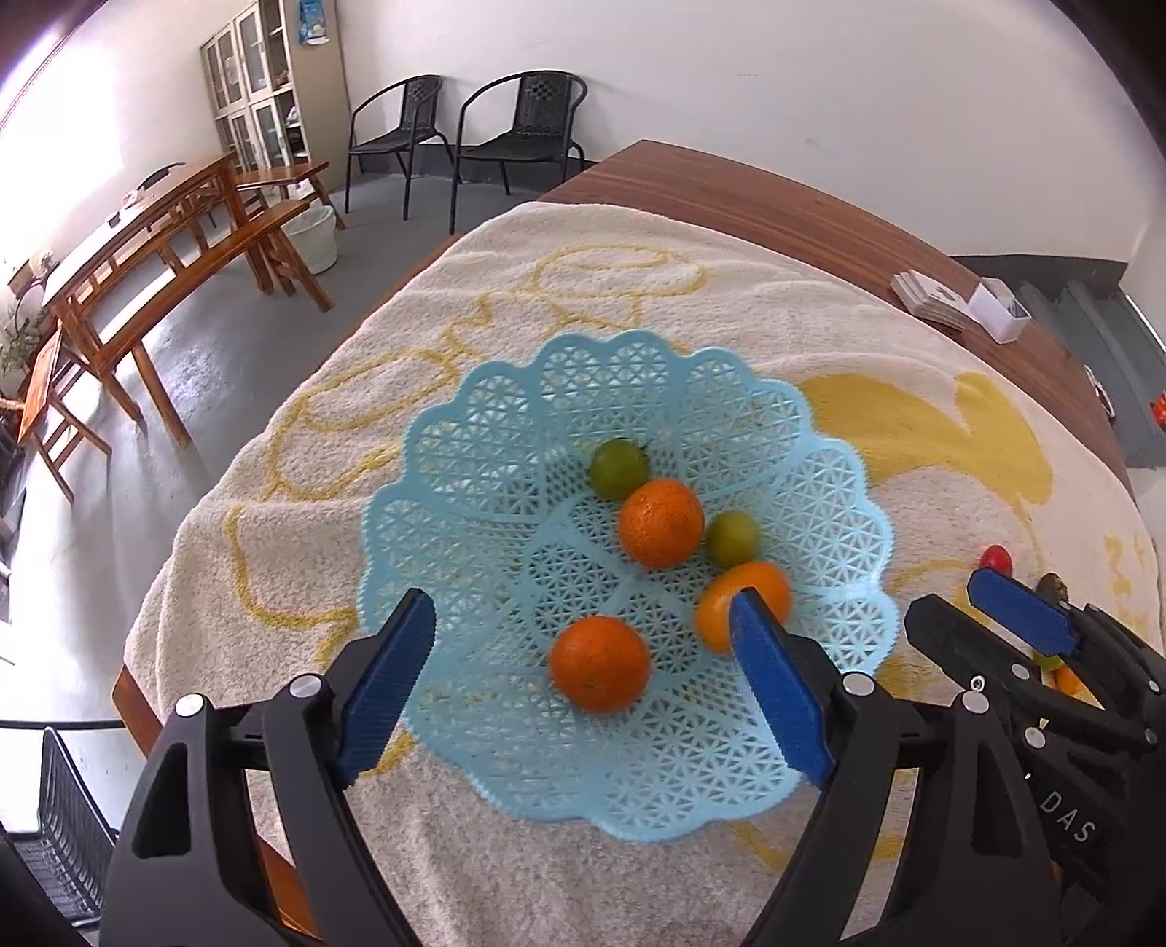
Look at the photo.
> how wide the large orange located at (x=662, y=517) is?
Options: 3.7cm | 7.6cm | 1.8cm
3.7cm
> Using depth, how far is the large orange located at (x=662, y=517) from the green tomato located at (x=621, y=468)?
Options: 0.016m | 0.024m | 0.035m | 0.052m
0.035m
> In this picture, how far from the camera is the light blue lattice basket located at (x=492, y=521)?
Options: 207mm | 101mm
207mm
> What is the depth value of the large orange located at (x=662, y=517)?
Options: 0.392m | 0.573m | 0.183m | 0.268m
0.183m
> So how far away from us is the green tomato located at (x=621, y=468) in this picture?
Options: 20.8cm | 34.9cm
20.8cm
